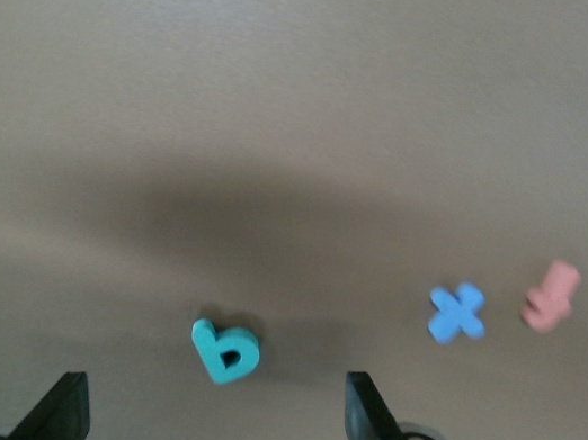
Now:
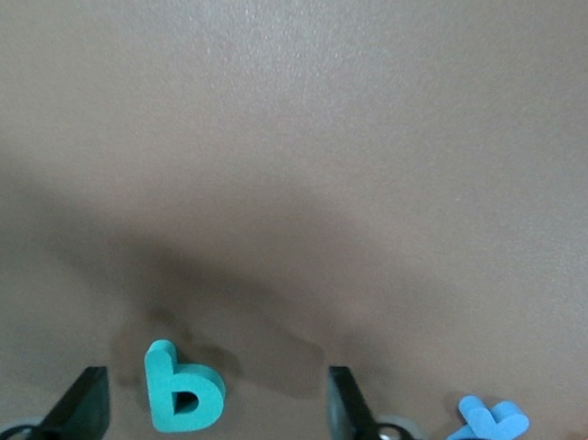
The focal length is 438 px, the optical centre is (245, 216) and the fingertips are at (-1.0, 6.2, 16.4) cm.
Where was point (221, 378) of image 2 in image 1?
[252, 334]
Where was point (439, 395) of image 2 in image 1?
[416, 295]
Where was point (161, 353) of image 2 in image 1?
[202, 329]
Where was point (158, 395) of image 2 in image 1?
[209, 359]
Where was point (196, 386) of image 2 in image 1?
[235, 345]
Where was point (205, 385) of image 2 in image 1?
[242, 342]
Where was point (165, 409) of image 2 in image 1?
[217, 367]
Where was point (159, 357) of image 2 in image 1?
[201, 332]
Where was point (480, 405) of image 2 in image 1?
[445, 293]
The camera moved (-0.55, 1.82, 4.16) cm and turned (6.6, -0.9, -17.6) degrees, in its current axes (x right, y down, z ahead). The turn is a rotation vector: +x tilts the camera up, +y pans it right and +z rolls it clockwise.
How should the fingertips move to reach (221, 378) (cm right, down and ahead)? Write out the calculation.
In image 1: (252, 334)
Lens distortion: small
Corrected for the turn = (252, 334) rotated by (-6.6, 0.9, 17.6) degrees = (214, 387)
Disparity in y = 387 - 378 = 9 px, too small to triangulate
Estimated depth: about 15.7 cm
Right of the camera = (x - centre x) * depth / focal length = (221 - 245) * 15.7 / 438 = -0.9 cm
Down from the camera = (y - centre y) * depth / focal length = (378 - 216) * 15.7 / 438 = 5.8 cm
From the fingertips = (right, down, depth) - fingertips = (-0.9, 5.8, 15.7) - (-1.0, 6.2, 16.4) = (0.1, -0.4, -0.7) cm
Between the fingers? yes
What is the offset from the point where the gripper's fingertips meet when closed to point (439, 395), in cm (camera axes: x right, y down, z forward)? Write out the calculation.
In image 1: (416, 295)
Lens distortion: small
Corrected for the turn = (416, 295) rotated by (-6.6, 0.9, 17.6) degrees = (389, 400)
Disparity in x = 389 - 439 = -50 px
Pixels from centre = 389 - 245 = 144 px
Depth = (focal length * move right - pixels from centre * move ahead) / disparity = (438 * (-0.55) - 144 * 4.16) / (-50) = (-240.9 - 599.04) / (-50) = -839.94 / (-50) = 16.8 cm
Right of the camera = (x - centre x) * depth / focal length = (439 - 245) * 16.8 / 438 = 7.4 cm
Down from the camera = (y - centre y) * depth / focal length = (395 - 216) * 16.8 / 438 = 6.9 cm
From the fingertips = (right, down, depth) - fingertips = (7.4, 6.9, 16.8) - (-1.0, 6.2, 16.4) = (8.4, 0.7, 0.4) cm
Between the fingers? no
